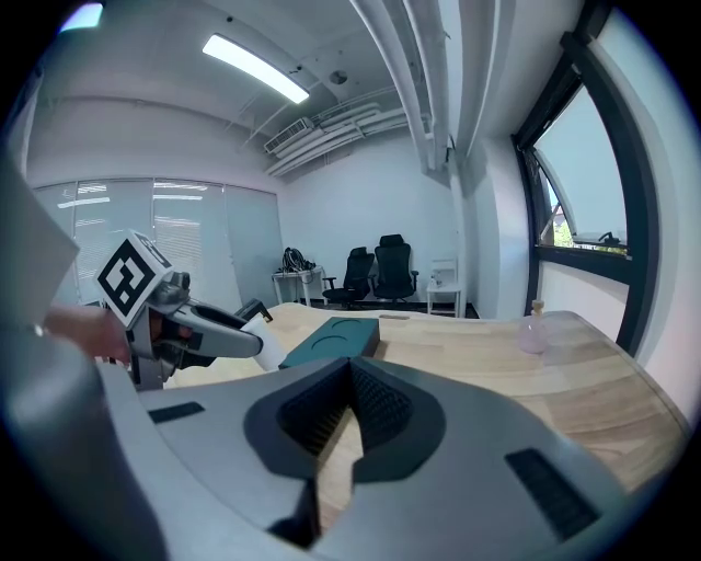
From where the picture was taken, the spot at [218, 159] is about 6.3 ft away.
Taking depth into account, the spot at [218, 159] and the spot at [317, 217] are 6.6 ft apart.
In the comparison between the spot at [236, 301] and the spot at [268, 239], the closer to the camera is the spot at [236, 301].
